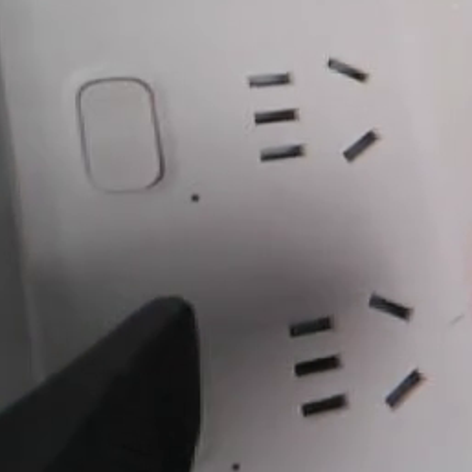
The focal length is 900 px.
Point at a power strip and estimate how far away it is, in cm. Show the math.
Position in the image: (245, 217)
Endpoints: (21, 202), (412, 117)
Apparent span = √((412 − 21)² + (202 − 117)²) = 400 px
Real span ≈ 6.7 cm
Distance = focal length × real span ÷ apparent span = 900 × 6.7 ÷ 400 = 15.1 cm
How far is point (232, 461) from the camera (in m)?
0.141
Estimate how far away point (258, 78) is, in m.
0.154
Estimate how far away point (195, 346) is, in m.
0.119
